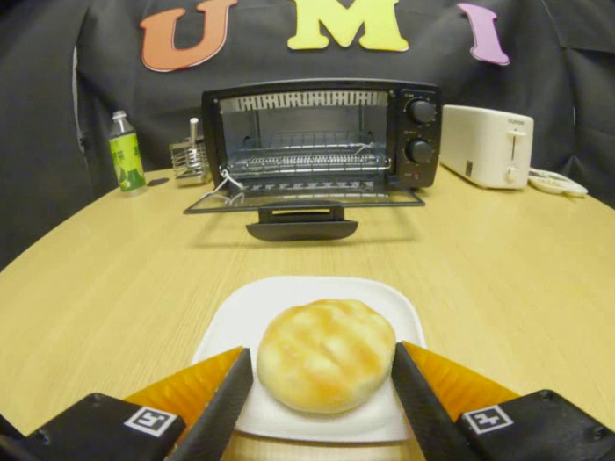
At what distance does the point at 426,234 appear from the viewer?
0.994ft

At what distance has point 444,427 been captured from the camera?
0.206 ft

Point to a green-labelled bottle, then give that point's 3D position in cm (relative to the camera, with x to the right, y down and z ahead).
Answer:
(126, 154), at (-36.9, -18.3, 48.5)

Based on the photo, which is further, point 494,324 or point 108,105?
point 108,105

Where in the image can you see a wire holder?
(191, 159)

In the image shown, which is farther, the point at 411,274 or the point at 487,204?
the point at 487,204

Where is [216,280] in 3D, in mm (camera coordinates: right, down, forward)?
(-82, 51, 247)

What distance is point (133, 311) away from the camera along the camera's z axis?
0.206 meters

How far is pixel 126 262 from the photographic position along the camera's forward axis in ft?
0.950

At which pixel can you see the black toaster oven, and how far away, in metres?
(321, 135), 0.572 metres

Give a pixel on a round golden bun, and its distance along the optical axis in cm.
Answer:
[326,355], 12.2 cm

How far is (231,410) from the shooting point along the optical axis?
0.325 ft

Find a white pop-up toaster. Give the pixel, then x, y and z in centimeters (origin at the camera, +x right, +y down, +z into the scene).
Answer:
(488, 146), at (30.1, -16.9, 39.8)

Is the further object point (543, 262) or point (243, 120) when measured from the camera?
point (243, 120)

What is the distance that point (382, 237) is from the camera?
1.000 ft

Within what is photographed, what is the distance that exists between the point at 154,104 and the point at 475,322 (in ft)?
2.998

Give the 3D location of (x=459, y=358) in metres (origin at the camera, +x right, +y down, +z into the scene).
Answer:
(0.094, 0.091, 0.145)

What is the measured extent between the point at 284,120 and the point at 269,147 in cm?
7.1

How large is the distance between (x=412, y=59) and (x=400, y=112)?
1.678ft

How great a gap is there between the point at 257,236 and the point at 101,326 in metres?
0.191

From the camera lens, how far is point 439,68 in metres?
0.648

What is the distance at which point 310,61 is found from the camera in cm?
65.7

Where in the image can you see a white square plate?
(291, 300)
